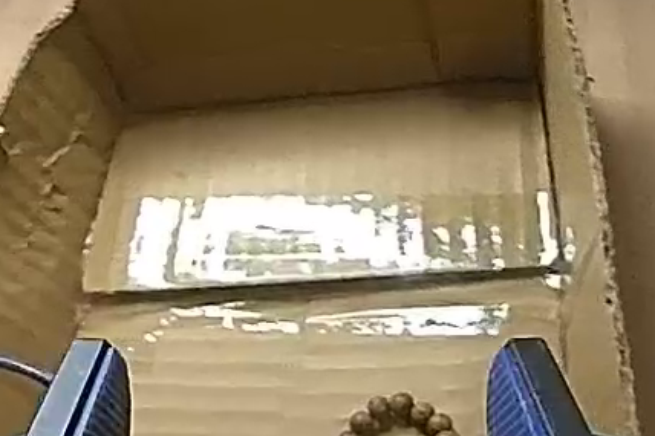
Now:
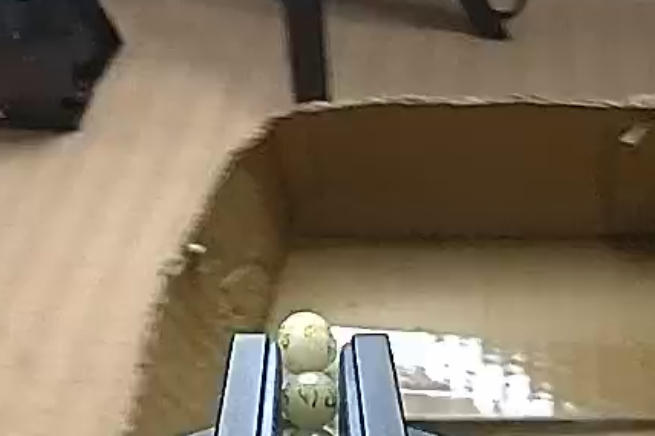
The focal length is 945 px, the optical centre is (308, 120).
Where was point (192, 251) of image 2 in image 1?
out of view
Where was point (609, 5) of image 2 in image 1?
out of view
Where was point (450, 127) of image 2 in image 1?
out of view
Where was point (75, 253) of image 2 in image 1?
out of view
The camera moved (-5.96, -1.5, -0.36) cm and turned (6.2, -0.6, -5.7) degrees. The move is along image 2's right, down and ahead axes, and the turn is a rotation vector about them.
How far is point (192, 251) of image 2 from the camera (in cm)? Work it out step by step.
In image 1: out of view, so can't triangulate
Depth ≈ 28.4 cm
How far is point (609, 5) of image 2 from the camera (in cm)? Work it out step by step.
In image 1: out of view, so can't triangulate
Depth ≈ 43.7 cm
